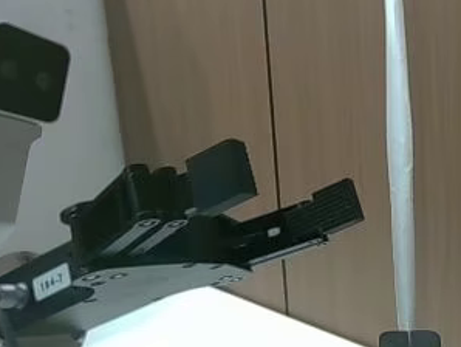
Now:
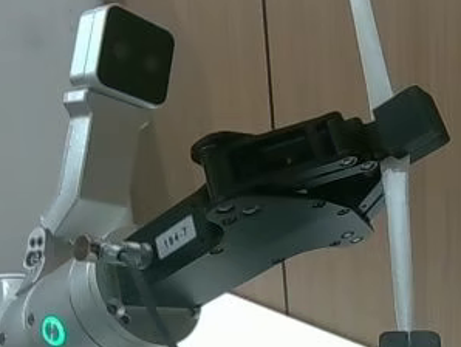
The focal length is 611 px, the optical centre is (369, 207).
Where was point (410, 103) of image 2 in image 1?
moved
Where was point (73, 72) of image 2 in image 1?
moved
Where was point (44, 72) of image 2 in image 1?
hidden
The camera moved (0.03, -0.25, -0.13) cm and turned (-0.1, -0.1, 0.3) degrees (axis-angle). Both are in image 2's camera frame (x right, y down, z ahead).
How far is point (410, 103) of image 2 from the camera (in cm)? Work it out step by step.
Same point in image 1: it moved, so can't triangulate
Depth by eye ≈ 19.6 cm
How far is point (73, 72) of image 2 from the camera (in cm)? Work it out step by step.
Same point in image 1: it moved, so can't triangulate
Depth by eye ≈ 28.7 cm
